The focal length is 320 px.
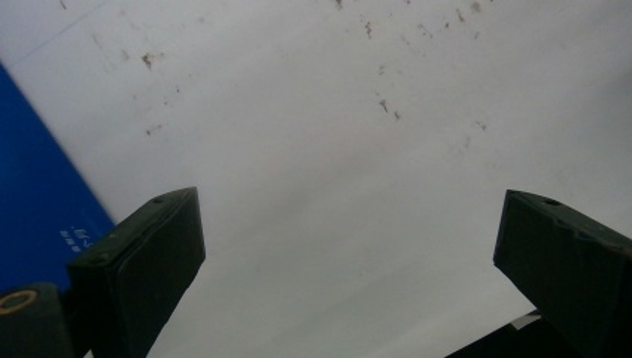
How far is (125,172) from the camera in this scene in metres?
0.196

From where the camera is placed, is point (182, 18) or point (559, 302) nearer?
point (559, 302)

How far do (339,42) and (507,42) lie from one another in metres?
0.096

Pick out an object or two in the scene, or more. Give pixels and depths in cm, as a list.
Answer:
- blue box (38, 202): 19.1 cm

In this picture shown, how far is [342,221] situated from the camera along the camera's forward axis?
0.647ft

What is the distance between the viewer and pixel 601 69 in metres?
0.184

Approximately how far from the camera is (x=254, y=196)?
196 millimetres

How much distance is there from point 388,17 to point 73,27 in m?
0.182

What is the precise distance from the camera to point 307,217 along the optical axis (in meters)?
0.197

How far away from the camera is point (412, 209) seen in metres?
0.196

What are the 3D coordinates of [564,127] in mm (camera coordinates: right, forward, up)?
(147, 189, 30)

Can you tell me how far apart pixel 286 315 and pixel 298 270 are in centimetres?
3.1

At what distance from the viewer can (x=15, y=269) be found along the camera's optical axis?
194 mm

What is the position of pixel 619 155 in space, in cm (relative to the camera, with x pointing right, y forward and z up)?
(18.1, 19.1, 1.4)

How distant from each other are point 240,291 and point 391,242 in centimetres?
9.9

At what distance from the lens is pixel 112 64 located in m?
0.189
